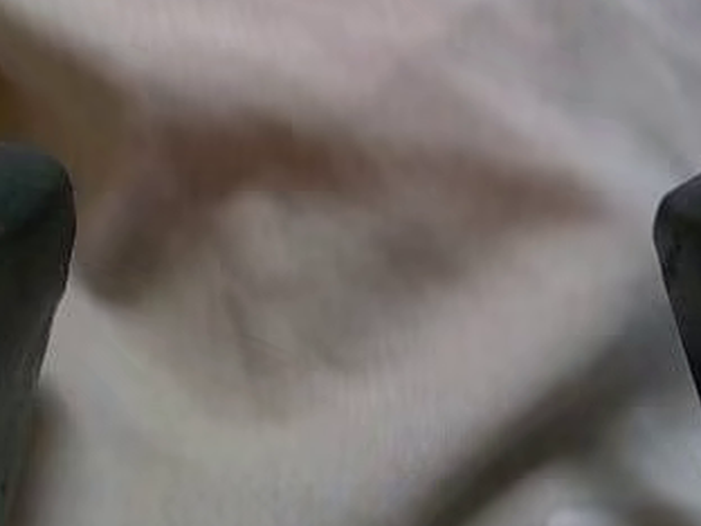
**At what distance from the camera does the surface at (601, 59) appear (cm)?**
14.0 cm

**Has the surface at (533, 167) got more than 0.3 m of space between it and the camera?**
Nope

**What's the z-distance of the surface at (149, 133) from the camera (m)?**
0.120 m

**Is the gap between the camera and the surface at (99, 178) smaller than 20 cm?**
Yep

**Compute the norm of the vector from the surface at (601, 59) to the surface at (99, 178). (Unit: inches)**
3.1 in

